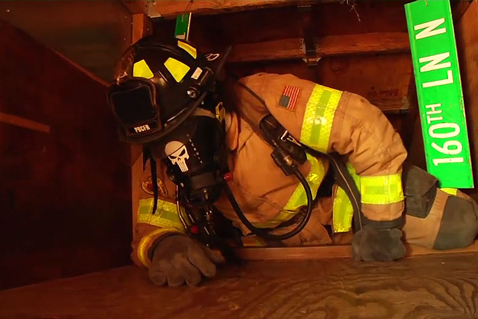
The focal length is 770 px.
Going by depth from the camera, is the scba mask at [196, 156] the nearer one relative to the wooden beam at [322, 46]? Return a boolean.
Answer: True
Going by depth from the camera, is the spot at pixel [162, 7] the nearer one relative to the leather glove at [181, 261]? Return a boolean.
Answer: False
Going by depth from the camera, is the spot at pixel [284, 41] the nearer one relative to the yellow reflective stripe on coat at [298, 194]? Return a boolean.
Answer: False
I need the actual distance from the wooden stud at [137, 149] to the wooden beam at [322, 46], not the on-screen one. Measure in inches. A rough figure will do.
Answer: 25 inches
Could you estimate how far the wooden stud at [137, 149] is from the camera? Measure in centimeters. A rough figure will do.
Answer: 207 centimeters
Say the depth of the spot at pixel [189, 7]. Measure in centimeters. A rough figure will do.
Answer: 199 centimeters
